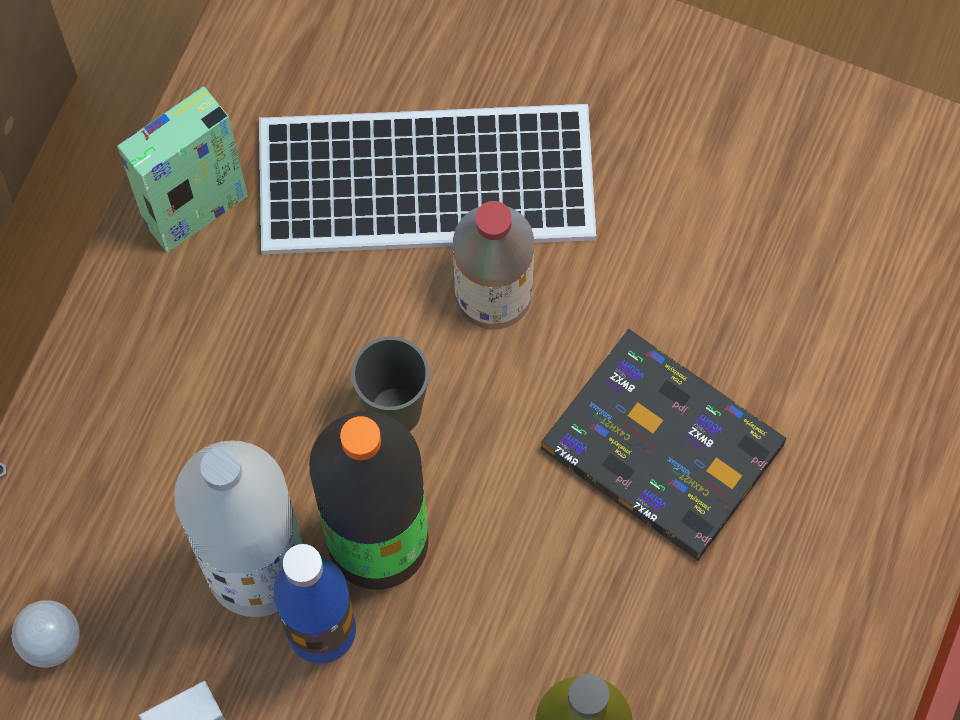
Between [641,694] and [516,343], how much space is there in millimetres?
333

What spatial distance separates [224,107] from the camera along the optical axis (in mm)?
2387

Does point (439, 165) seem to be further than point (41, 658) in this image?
Yes

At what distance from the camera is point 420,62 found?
2.40 metres

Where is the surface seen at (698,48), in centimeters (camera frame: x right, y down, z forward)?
(20.2, -28.8, 240.4)

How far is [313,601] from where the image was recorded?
6.762ft

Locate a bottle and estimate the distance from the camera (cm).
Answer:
(493, 265), 218.7 cm

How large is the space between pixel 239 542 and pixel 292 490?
0.26m

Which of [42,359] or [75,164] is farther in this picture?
[75,164]

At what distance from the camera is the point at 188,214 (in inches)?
90.64

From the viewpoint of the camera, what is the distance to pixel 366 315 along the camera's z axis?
91.40 inches

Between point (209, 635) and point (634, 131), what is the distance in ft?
1.97

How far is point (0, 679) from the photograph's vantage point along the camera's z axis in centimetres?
221.8

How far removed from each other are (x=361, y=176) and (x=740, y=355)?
0.38 meters

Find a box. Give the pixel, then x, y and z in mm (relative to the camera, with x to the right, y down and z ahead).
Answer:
[184, 169], at (-252, -163, 2218)

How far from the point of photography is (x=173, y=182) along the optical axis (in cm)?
222.5

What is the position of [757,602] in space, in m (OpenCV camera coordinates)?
(0.239, 0.209, 2.235)

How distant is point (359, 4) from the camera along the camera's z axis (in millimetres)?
2420

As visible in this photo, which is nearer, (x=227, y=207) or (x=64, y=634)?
(x=64, y=634)
